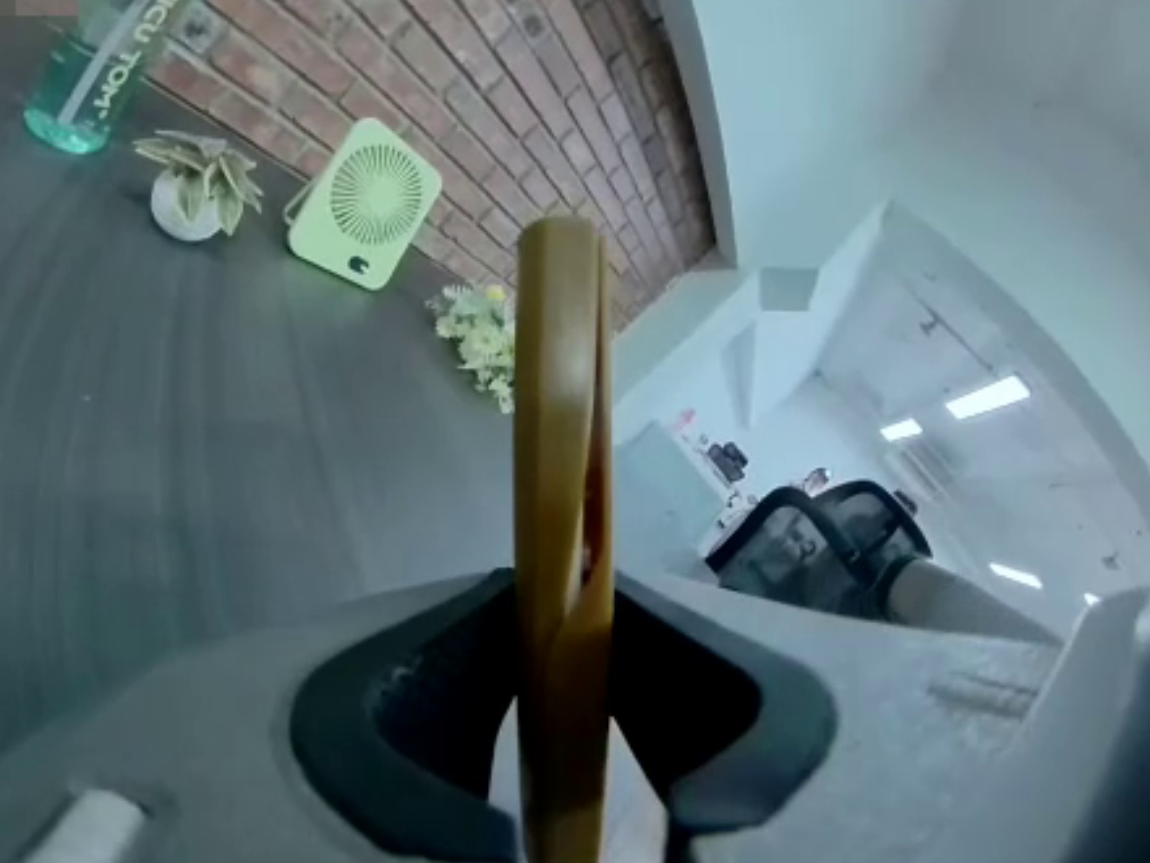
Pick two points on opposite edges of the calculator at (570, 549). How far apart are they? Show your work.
Actual size ≈ 2.2 cm
Edge pixels: (516, 549), (612, 549)
Apparent size = 612 − 516 = 96 px
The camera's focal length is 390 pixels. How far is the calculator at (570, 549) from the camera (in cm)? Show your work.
Distance = focal length × actual size ÷ apparent size = 390 × 2.2 ÷ 96 = 8.9 cm
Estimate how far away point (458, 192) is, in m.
0.703
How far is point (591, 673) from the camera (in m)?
0.084
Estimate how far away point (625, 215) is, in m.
1.024
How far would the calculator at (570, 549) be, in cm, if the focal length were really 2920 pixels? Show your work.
Distance = focal length × actual size ÷ apparent size = 2920 × 2.2 ÷ 96 = 66.9 cm
